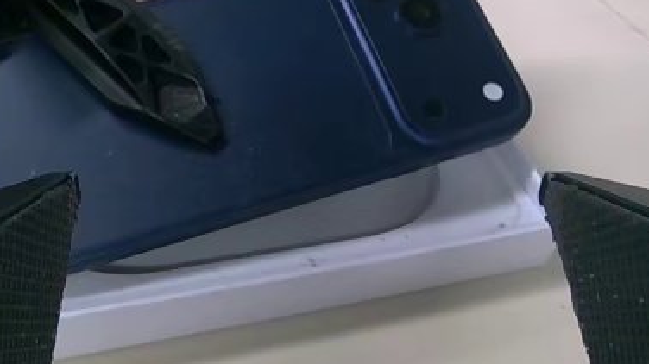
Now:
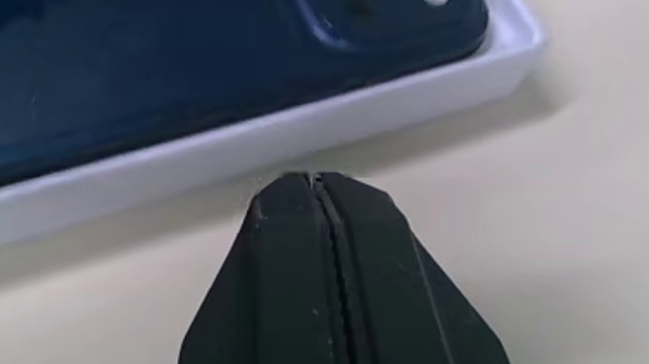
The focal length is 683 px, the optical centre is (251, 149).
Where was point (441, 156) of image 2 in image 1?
[481, 214]
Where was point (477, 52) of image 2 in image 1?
[501, 142]
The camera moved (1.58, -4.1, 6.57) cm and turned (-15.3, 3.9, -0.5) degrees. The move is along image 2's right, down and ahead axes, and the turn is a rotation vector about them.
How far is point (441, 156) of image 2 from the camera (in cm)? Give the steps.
In image 1: (481, 214)
Lens distortion: small
Corrected for the turn = (481, 214) rotated by (15.3, -3.9, 0.5) degrees = (432, 33)
Shift in y = 33 - 156 = -123 px
Pixels from centre = 33 - 149 = -116 px
Depth = (focal length * move down - pixels from centre * move ahead) / shift = (683 * (-4.1) - (-116) * 6.57) / (-123) = (-2800.3 - (-762.12)) / (-123) = -2038.18 / (-123) = 16.6 cm
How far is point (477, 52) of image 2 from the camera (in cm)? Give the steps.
In image 1: (501, 142)
Lens distortion: small
Corrected for the turn = (501, 142) rotated by (15.3, -3.9, 0.5) degrees = (459, -41)
Shift in y = -41 - 52 = -93 px
Pixels from centre = -41 - 149 = -190 px
Depth = (focal length * move down - pixels from centre * move ahead) / shift = (683 * (-4.1) - (-190) * 6.57) / (-93) = (-2800.3 - (-1248.3)) / (-93) = -1552 / (-93) = 16.7 cm
